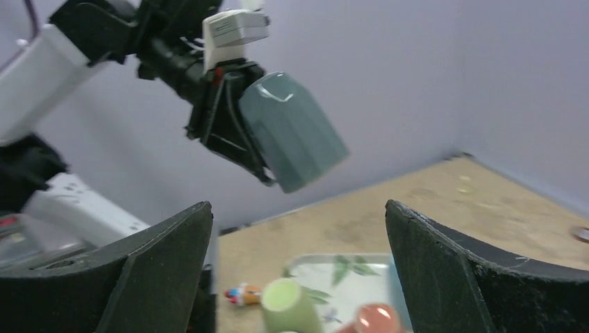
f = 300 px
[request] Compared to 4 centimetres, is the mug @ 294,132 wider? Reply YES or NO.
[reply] YES
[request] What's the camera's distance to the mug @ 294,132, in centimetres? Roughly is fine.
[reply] Approximately 29 centimetres.
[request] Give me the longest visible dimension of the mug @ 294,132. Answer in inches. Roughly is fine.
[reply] Maybe 4 inches.
